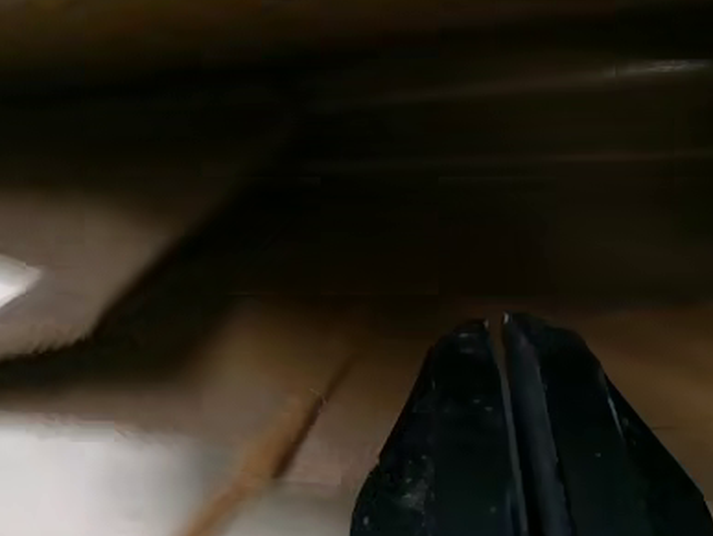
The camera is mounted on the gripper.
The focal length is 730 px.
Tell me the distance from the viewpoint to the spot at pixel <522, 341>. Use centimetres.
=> 8.3 centimetres
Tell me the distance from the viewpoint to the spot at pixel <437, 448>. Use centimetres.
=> 6.8 centimetres
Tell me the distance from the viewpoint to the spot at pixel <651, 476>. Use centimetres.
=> 6.4 centimetres
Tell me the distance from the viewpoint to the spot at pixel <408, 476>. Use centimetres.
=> 6.7 centimetres
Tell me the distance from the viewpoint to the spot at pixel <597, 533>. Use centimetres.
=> 5.9 centimetres
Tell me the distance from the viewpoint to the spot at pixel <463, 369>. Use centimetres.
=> 7.9 centimetres
